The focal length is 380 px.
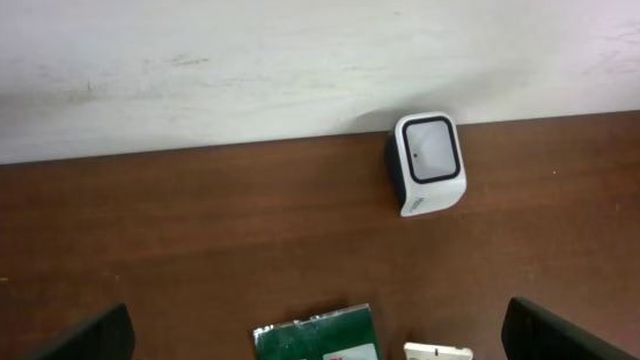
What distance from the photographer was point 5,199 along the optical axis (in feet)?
1.58

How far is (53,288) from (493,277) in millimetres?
568

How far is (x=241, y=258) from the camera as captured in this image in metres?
0.49

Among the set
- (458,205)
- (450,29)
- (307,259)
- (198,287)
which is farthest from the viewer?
(458,205)

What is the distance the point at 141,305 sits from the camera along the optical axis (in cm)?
45.0

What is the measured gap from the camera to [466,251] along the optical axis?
1.739 feet

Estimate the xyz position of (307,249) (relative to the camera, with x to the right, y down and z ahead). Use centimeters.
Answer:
(-1.7, 9.4, 50.4)

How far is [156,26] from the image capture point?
34.6 centimetres

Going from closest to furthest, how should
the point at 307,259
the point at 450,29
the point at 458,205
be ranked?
the point at 450,29 → the point at 307,259 → the point at 458,205

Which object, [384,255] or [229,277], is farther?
[384,255]

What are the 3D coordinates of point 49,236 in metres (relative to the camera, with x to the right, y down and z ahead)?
(-0.343, 0.072, 0.470)

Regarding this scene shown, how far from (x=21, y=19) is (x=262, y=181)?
310mm

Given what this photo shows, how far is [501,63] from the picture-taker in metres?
0.49

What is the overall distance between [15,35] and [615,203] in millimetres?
804

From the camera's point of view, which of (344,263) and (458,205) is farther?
(458,205)

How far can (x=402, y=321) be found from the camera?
47.9 cm

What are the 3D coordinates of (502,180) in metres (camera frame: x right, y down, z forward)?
(0.288, 0.000, 0.588)

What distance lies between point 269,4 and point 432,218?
36.2 cm

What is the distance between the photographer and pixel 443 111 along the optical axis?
0.57 metres

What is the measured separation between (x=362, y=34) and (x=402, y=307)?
0.34 meters

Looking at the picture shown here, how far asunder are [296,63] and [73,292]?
0.38 m

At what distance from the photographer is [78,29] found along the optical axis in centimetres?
33.5
